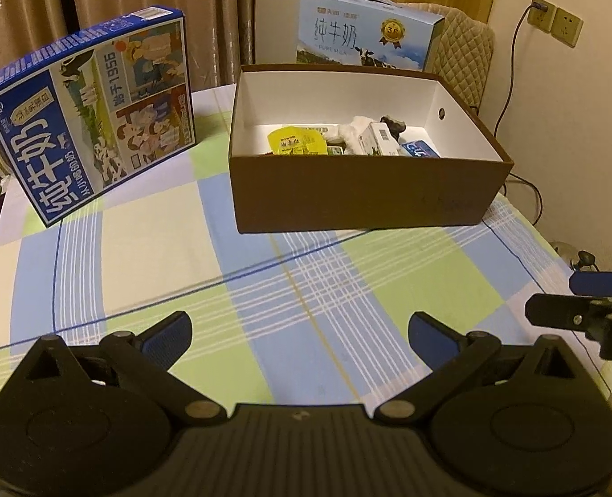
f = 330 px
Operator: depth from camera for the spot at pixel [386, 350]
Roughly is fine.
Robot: 32 cm, roughly.
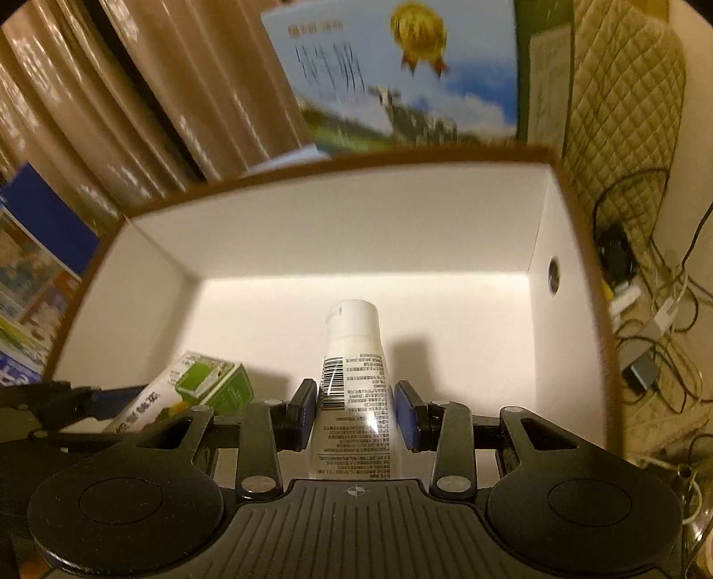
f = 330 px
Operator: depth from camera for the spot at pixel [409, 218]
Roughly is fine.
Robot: 21 cm, roughly.
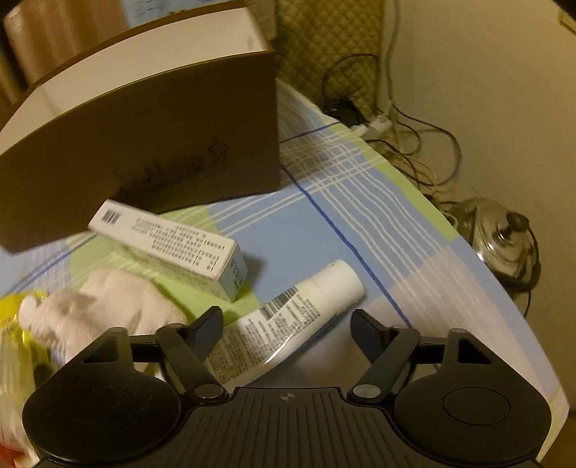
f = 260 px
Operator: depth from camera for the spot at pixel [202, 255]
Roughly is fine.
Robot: 15 cm, roughly.
